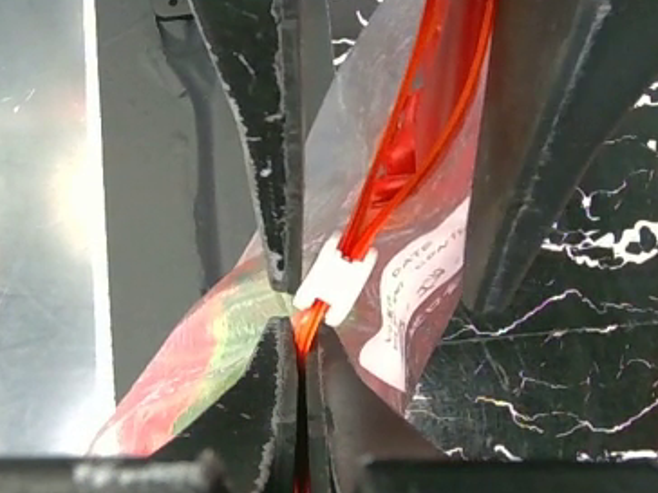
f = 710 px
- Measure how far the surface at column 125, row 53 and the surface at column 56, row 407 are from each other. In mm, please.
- 237 mm
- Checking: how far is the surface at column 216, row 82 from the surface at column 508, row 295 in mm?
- 377 mm
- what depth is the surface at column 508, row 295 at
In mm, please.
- 129 mm
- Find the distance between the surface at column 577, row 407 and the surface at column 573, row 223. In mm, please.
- 114 mm
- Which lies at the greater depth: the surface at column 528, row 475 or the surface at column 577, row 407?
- The surface at column 577, row 407
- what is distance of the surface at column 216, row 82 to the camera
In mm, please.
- 470 mm
